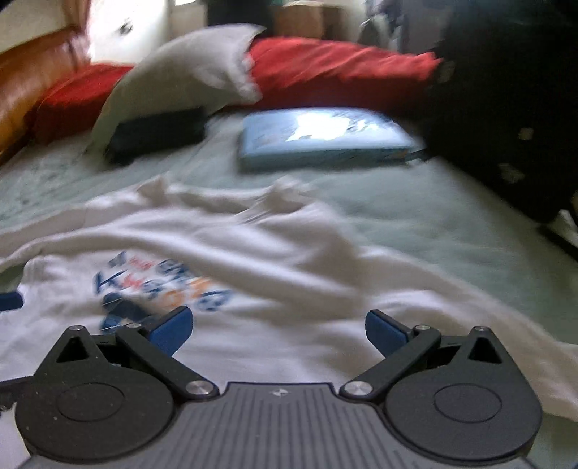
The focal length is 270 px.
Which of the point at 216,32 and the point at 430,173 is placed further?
the point at 216,32

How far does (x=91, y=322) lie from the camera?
0.20m

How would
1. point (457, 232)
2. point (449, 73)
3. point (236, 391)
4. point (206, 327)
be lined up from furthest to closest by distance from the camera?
point (449, 73), point (457, 232), point (206, 327), point (236, 391)

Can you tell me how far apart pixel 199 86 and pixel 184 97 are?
3.9 cm

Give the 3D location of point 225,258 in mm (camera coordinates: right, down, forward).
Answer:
(-50, 10, 243)

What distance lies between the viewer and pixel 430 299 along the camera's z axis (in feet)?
0.60

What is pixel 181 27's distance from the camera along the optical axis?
169.5 cm

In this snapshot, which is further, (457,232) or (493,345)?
(457,232)

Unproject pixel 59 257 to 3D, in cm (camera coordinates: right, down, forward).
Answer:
(-27.5, 1.2, 25.4)

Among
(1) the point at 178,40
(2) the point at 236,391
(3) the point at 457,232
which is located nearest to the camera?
(2) the point at 236,391

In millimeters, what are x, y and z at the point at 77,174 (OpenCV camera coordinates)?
(-433, -156, 440)

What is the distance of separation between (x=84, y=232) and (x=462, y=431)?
365mm

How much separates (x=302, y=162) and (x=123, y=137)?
0.37 meters

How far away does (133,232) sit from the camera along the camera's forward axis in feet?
0.90

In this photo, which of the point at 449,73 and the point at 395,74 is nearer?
the point at 449,73

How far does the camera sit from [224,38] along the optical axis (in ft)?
1.91

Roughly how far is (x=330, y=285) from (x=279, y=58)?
0.70 meters

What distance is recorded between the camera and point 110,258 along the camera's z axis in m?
0.25

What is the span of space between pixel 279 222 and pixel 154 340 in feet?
0.62

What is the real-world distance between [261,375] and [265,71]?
667mm

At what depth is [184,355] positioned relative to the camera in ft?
0.58

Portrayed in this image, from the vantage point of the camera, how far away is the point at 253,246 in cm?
25.3

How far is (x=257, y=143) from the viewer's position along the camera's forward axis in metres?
0.39
